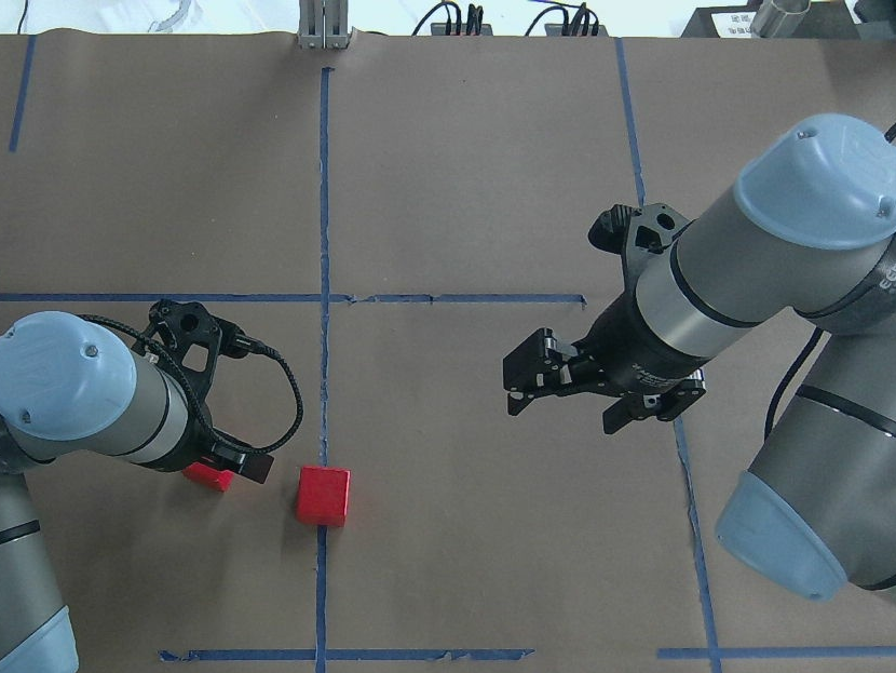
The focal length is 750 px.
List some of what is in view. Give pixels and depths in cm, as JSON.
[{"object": "aluminium frame post", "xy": [321, 24], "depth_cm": 99.3}]
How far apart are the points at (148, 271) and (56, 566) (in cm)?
35.3
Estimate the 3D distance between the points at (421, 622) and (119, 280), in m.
0.52
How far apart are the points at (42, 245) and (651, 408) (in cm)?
71.5
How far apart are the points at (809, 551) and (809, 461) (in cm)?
5.1
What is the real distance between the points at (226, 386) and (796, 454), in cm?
57.7
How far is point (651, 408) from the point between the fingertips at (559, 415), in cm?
7.6
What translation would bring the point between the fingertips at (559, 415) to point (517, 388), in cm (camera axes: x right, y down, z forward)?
-5.2, -2.4, -6.1
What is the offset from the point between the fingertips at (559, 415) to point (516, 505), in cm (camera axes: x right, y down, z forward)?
-0.4, 10.2, 14.6
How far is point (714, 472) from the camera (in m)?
0.83
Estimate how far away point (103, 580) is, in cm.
78.3
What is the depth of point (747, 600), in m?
0.78
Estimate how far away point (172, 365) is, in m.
0.56
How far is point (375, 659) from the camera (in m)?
0.76
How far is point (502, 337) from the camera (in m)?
0.88
